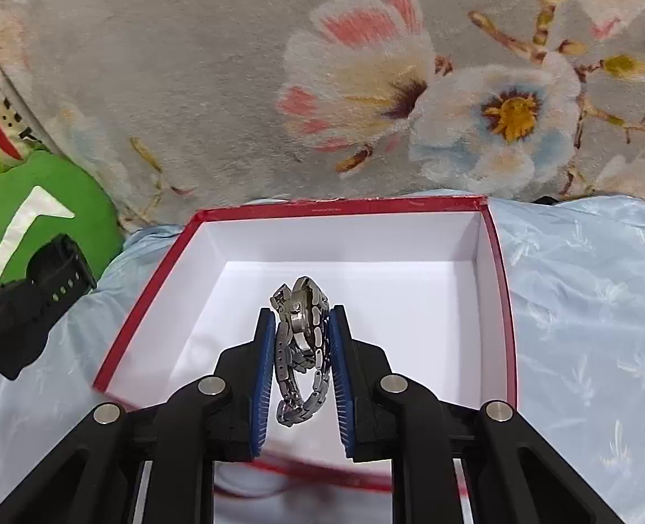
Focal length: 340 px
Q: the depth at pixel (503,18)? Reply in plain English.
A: Around 22.9 centimeters.
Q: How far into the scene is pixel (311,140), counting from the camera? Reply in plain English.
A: Its depth is about 38.9 centimeters.
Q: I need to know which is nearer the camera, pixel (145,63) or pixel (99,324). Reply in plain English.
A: It's pixel (145,63).
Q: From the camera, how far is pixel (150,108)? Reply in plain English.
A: The depth is 36.9 centimeters.
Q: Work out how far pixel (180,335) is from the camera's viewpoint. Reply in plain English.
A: Estimated at 36.5 centimeters.
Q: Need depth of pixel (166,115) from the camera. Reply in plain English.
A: About 37.9 centimeters.
